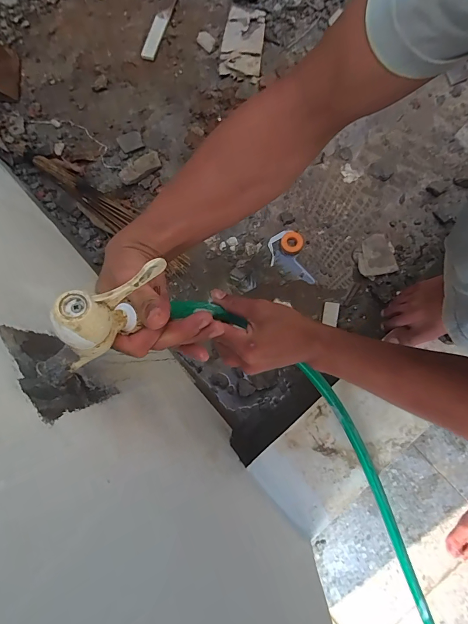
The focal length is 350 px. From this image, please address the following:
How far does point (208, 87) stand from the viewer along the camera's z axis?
0.91m

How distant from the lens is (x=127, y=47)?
35.18 inches

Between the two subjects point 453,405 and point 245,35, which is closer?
point 453,405

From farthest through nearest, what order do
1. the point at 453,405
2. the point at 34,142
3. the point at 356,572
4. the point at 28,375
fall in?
the point at 34,142 > the point at 356,572 > the point at 453,405 > the point at 28,375

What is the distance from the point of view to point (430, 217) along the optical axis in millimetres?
830

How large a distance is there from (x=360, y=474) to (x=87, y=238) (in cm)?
77.8

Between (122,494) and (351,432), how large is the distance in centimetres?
37.8

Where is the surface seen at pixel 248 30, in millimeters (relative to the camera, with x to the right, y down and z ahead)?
(39, -742, 917)

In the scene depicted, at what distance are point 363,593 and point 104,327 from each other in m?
0.89

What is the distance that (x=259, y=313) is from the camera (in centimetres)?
39.7

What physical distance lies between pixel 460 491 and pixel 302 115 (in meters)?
0.87

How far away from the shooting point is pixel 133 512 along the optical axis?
54.0 cm

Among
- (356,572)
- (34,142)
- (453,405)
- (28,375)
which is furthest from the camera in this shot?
(34,142)

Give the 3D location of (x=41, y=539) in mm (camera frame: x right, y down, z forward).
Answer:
(-294, 347, 533)

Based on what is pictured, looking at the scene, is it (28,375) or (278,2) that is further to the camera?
(278,2)

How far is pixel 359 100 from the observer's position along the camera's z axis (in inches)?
12.31

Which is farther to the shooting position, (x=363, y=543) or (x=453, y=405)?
(x=363, y=543)

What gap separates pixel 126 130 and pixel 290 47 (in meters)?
0.49

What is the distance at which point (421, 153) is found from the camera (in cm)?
86.2

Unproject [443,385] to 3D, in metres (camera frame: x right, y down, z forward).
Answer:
(0.207, 0.073, 0.344)

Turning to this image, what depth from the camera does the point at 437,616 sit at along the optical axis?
76.9 cm

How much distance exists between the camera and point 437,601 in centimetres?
76.2

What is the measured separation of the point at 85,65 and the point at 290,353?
0.96 meters
